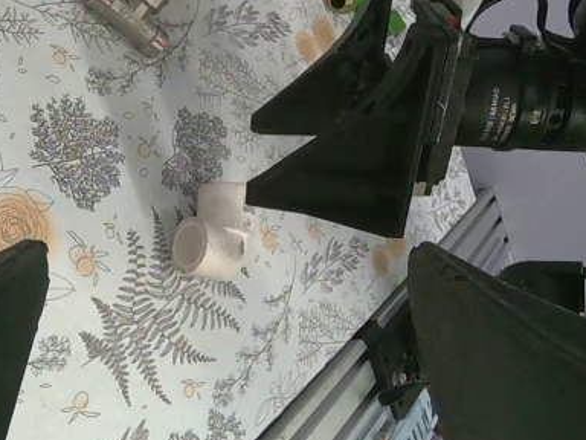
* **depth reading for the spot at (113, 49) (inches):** 13
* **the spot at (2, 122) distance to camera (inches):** 11
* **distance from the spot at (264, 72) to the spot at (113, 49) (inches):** 6
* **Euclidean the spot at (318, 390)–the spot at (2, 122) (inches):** 11
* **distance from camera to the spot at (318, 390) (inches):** 18
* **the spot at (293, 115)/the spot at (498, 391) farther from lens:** spot at (293, 115)
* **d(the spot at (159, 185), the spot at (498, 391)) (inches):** 11
